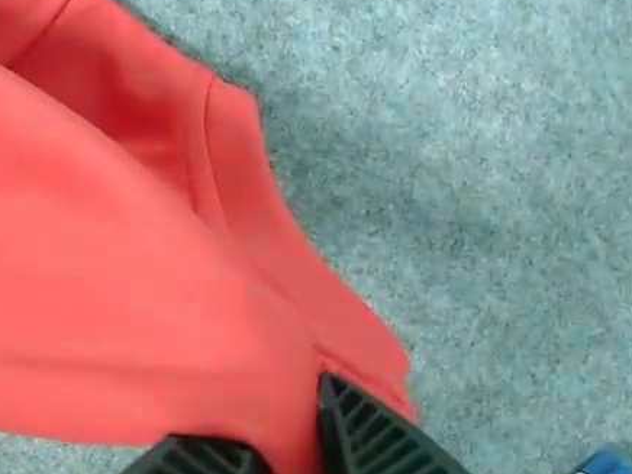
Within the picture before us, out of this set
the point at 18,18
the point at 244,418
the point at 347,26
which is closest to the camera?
the point at 244,418

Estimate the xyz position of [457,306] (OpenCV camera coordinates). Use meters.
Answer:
(0.060, 0.030, 0.276)

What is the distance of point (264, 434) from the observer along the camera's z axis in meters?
0.117

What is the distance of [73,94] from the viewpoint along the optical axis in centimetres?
21.9

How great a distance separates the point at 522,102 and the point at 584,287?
0.280ft

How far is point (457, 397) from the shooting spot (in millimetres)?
279

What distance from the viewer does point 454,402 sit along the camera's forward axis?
279 mm

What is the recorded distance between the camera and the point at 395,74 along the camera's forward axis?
26.6cm

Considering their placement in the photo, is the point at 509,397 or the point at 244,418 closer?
the point at 244,418

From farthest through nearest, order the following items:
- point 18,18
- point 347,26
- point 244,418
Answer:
point 347,26 > point 18,18 > point 244,418

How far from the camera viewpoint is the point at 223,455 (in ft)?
0.353

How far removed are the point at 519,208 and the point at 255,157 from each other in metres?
0.120

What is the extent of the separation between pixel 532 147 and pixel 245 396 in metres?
0.199

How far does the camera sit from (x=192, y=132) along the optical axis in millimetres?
223

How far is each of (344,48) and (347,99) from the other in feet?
0.063

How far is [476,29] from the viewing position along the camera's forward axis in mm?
270

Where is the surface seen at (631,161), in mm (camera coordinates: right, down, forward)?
(137, -33, 287)

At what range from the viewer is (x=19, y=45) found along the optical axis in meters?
0.214

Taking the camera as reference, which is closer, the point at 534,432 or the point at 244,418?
the point at 244,418

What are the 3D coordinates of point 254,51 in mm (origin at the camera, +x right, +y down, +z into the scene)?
(-23, -70, 255)

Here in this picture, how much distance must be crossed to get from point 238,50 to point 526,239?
0.465 feet

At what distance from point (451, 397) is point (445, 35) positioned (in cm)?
15.0

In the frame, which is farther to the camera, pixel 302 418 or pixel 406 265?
pixel 406 265
